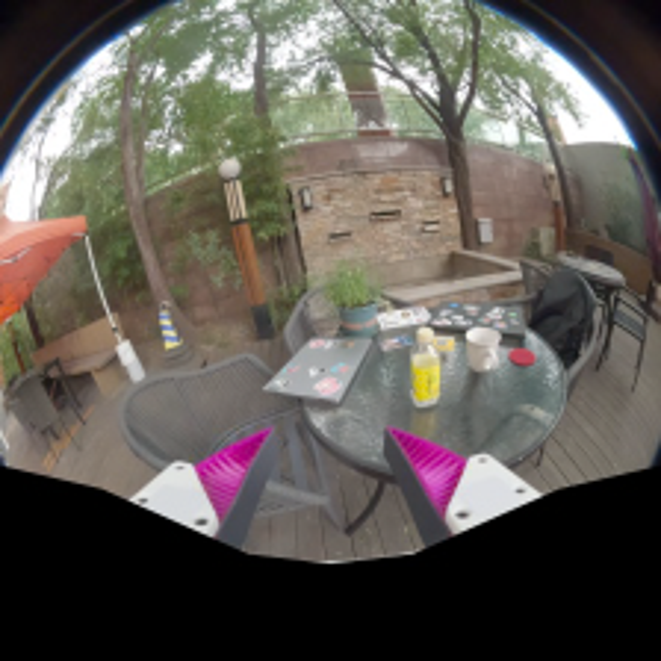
Query: From where this photo was taken, how far away is the point at (385, 181)? No need to be exact. Reply in plain English.
Result: It's roughly 3.2 metres from the lens.
Query: How far into the scene is the yellow bottle seen at (426, 376), counting from the camera? No need to be exact. Reply in plain English.
Result: 0.5 metres, roughly.
Query: Depth-wise, which is further back, the point at (317, 393) or the point at (225, 228)? Reply in plain English.
Result: That would be the point at (225, 228).
Query: Checking: how far is the point at (258, 308) from my camera right now? No need to be exact. Reply in plain English.
Result: Maybe 2.8 metres.
Query: From where this photo was taken, how far away is the point at (225, 202)? No need to be exact. Reply in plain English.
Result: The depth is 2.5 metres.
Query: Roughly how far is the point at (225, 228) from the point at (317, 393) in the actual scene? No need to be exact. Reply in plain English.
Result: Roughly 2.7 metres.
